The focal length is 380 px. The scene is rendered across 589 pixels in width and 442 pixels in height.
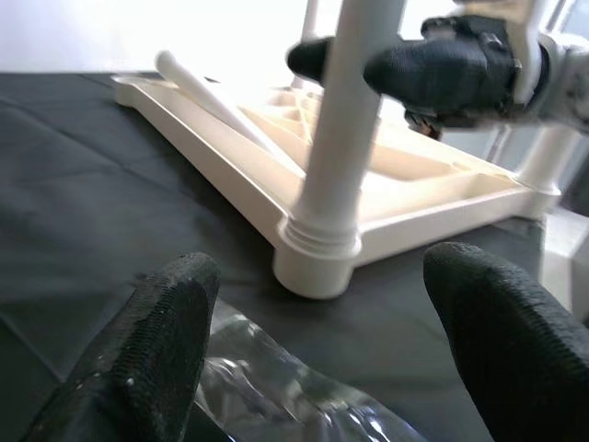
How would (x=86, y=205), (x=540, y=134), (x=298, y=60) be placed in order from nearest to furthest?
(x=298, y=60)
(x=86, y=205)
(x=540, y=134)

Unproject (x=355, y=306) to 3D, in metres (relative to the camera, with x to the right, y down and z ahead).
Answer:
(0.039, 0.057, 0.256)

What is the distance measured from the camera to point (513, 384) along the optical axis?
0.067 metres

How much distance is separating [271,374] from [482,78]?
18.7cm

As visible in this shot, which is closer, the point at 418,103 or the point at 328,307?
the point at 418,103

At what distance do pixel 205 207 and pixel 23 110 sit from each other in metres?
0.334

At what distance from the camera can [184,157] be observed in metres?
0.422

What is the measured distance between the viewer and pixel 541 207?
0.460m

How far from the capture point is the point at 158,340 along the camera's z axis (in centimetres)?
6.4

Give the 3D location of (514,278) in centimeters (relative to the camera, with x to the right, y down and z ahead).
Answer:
(4.2, 1.1, 7.3)

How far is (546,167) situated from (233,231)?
1.230ft

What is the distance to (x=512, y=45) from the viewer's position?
21.8cm

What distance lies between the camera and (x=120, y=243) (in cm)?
26.8

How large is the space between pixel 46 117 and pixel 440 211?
18.83 inches

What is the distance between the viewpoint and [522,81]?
218 mm

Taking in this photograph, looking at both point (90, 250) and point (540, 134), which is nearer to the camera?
point (90, 250)

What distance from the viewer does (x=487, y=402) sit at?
0.244 ft

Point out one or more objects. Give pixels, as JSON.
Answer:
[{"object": "clear plastic bag", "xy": [276, 406]}]
